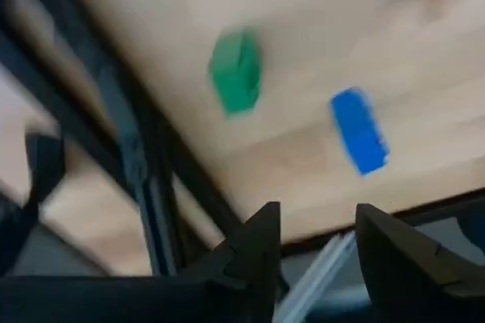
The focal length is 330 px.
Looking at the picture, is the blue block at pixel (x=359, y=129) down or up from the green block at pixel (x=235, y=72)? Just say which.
down

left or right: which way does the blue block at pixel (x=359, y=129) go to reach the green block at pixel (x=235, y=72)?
left

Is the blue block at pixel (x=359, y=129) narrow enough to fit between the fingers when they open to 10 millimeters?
no

